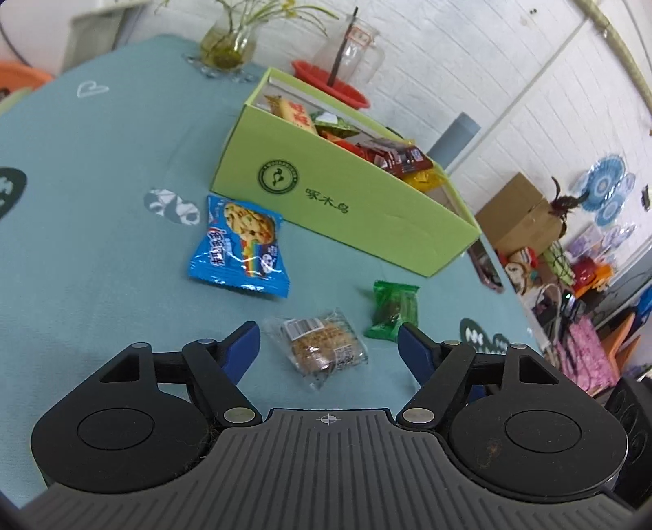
Estimate depth: the spot at pixel (x=462, y=368). Report lengths in centimeters.
8.0
Estimate depth: the spot at pixel (x=548, y=214). Report lengths in centimeters.
78.8
Estimate depth: the spot at pixel (x=370, y=238). Report lengths in centimeters.
31.2
Estimate depth: the spot at pixel (x=197, y=15). Report lengths in centimeters.
47.1
Estimate depth: the spot at pixel (x=155, y=168). Report lengths in centimeters.
23.4
Estimate depth: the spot at pixel (x=103, y=137). Report lengths in centimeters.
21.4
